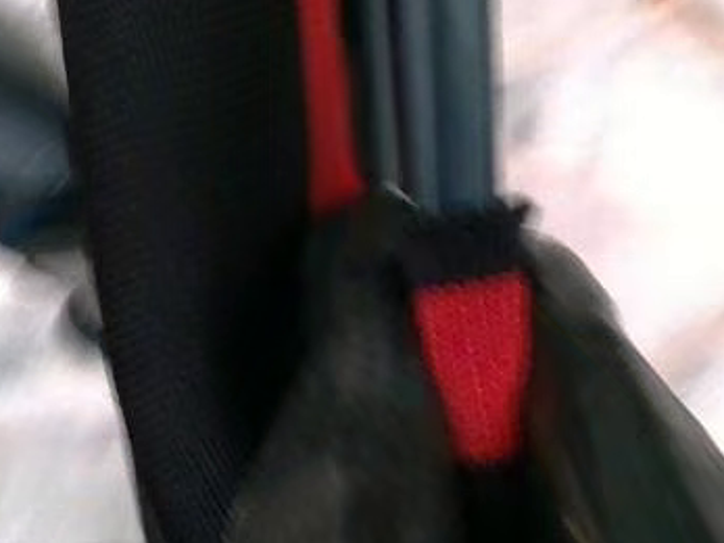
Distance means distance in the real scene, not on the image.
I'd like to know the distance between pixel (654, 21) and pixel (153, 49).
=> Straight line: 32.0 in.
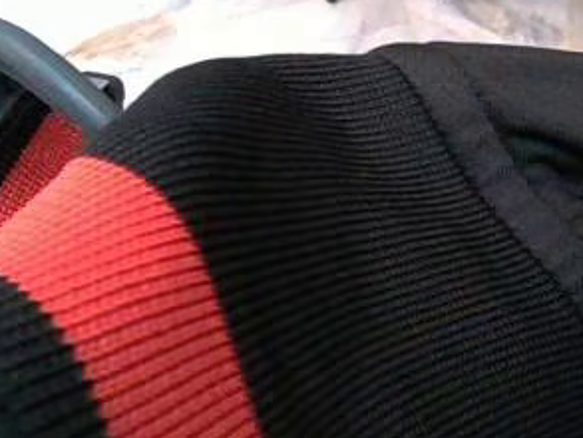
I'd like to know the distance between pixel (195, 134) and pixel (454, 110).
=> Straight line: 1.5 in.
